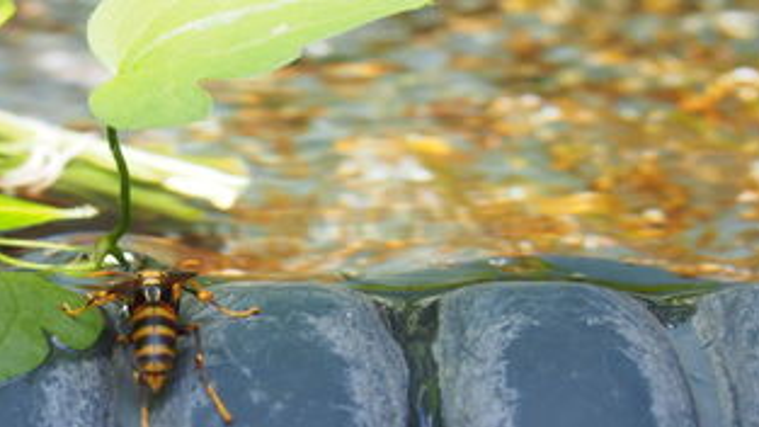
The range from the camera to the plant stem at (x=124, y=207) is 29.6 cm.
